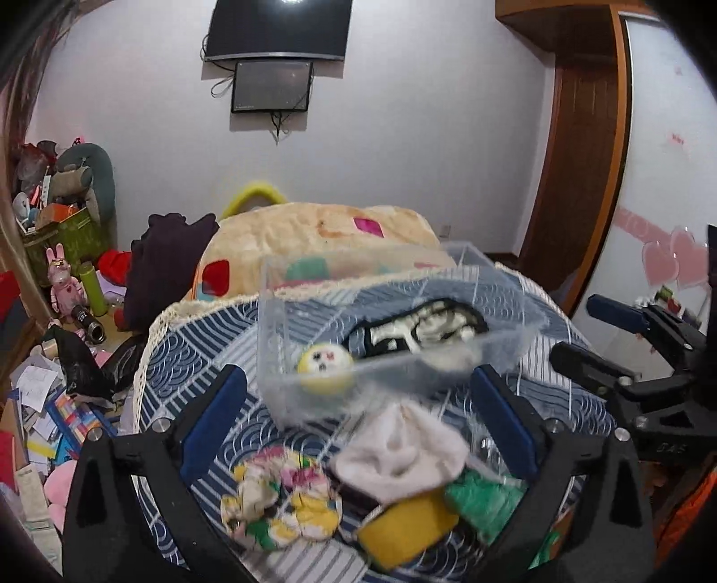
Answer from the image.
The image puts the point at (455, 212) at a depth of 1.9 m.
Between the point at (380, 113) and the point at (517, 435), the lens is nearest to the point at (517, 435).
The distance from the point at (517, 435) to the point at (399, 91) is 1.7 m.
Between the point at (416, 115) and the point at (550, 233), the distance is 1.4 m.
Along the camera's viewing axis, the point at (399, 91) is 1.3 m out.
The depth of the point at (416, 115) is 1.4 m.
